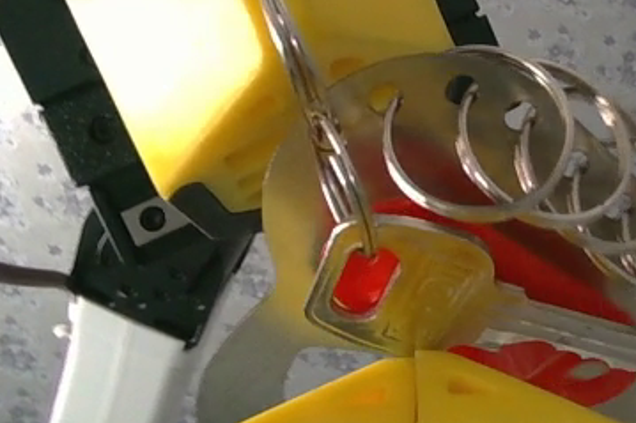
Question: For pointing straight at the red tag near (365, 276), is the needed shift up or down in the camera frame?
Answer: up

